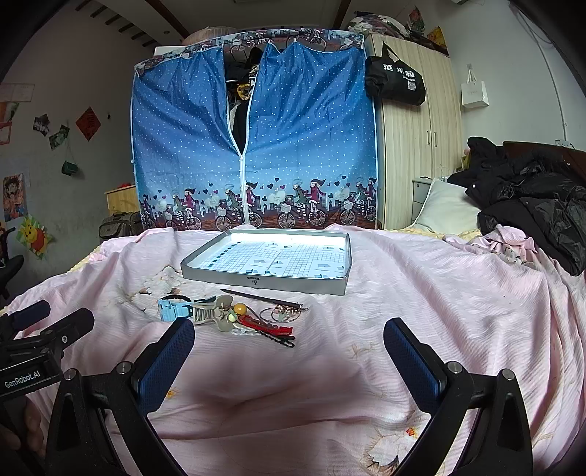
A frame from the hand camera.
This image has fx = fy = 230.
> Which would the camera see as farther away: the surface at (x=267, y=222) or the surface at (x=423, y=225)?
surface at (x=267, y=222)
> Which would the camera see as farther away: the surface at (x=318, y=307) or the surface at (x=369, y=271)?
surface at (x=369, y=271)
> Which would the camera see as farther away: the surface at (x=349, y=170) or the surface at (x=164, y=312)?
surface at (x=349, y=170)
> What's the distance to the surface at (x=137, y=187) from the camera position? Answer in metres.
1.198
